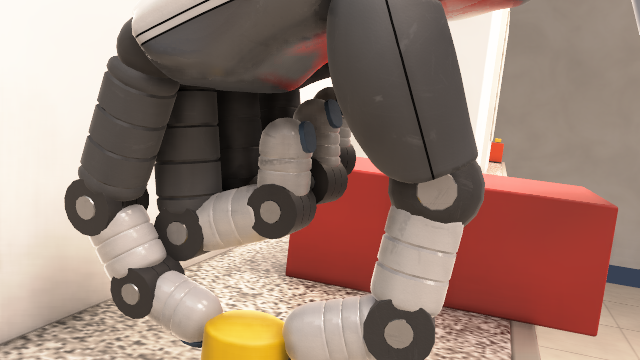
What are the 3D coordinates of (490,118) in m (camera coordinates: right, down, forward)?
(0.475, -0.171, 1.676)

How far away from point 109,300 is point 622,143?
17.901ft

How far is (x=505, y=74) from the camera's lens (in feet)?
17.40

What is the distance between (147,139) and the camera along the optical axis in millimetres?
216

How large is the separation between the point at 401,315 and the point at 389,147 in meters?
0.06

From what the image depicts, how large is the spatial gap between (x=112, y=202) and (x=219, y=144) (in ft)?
0.16

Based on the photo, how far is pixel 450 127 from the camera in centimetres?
18.4

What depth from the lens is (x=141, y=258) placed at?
224 millimetres

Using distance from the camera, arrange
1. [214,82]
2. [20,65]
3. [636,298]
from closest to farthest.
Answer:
[214,82], [20,65], [636,298]

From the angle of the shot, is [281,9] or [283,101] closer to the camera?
[281,9]

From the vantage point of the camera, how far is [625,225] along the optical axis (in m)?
5.11

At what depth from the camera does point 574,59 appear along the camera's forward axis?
513.7 cm

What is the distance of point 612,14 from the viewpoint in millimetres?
5030

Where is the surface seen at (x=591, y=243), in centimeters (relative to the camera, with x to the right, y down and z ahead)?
(16.1, 3.8, 35.7)

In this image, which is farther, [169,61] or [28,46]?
[28,46]

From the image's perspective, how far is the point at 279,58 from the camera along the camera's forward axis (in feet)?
0.69

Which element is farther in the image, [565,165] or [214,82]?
[565,165]

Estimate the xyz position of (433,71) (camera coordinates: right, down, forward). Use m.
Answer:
(0.033, -0.032, 0.177)

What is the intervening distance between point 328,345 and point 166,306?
6.2 cm

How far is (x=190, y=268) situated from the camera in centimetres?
40.8

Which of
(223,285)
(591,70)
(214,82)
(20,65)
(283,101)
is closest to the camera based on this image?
(214,82)

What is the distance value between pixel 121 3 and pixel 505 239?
0.842 feet

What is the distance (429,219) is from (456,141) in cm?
2.7
